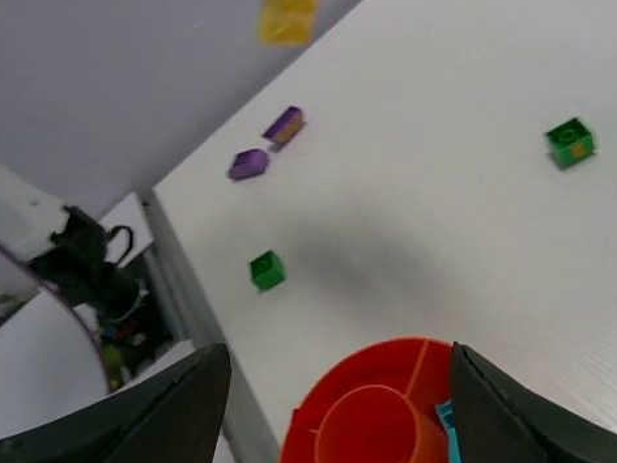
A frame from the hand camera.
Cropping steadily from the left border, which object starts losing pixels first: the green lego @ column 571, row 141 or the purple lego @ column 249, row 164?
the purple lego

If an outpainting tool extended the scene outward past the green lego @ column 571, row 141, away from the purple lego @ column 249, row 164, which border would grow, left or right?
right

